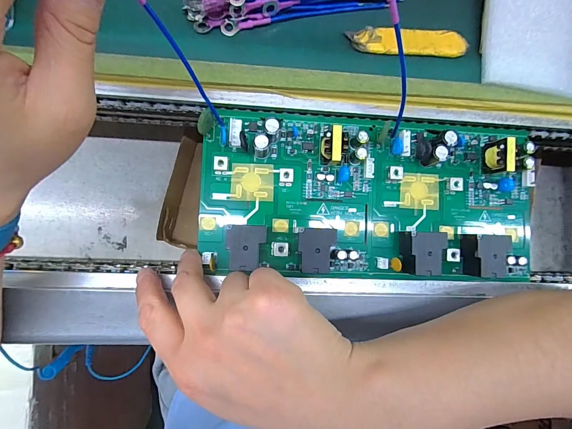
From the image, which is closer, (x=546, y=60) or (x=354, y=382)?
(x=354, y=382)

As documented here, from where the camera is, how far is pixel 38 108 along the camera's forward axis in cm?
11.9

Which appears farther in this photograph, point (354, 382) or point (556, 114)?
point (556, 114)

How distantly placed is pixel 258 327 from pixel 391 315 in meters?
0.12

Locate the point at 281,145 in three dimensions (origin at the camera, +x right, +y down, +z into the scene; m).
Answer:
(-0.003, -0.052, 0.242)

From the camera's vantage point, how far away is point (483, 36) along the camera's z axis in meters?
0.25

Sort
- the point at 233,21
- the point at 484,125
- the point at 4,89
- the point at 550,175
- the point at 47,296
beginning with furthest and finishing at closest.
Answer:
the point at 550,175 > the point at 484,125 > the point at 233,21 > the point at 47,296 > the point at 4,89

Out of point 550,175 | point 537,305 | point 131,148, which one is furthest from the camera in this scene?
point 550,175

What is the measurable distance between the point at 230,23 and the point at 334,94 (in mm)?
92

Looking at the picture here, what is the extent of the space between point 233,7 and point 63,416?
2.014 ft

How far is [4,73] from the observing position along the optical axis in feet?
0.36

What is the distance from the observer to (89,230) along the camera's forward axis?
0.32 meters

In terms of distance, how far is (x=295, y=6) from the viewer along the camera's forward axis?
0.24 m

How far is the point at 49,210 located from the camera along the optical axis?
0.32m

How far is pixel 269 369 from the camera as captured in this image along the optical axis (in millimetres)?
148

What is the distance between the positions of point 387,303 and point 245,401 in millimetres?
125

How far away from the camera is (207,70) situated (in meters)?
0.23

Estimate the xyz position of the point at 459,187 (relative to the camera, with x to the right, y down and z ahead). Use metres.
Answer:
(0.133, -0.021, 0.244)

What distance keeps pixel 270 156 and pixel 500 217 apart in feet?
0.62

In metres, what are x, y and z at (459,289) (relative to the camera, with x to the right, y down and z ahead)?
(0.132, 0.057, 0.243)

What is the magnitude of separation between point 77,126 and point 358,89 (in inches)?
7.15

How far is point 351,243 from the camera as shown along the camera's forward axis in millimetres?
243

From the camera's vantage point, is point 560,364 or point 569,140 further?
point 569,140
